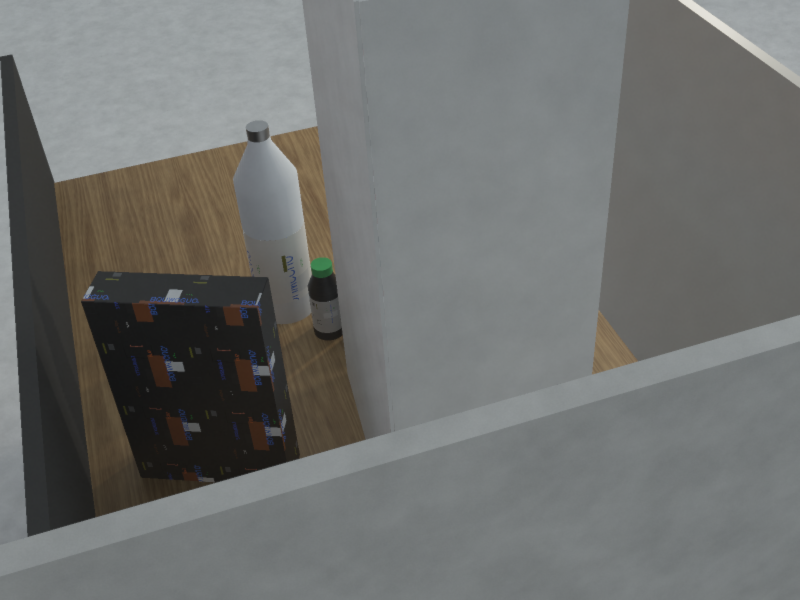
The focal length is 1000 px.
Q: Depth of the bottle at (274, 223) from the viewer?
A: 1.36 m
Q: Depth of the box at (194, 372) from the viewer?
A: 1.13 m
Q: Depth of point (675, 584) from the viewer?
A: 0.73 m
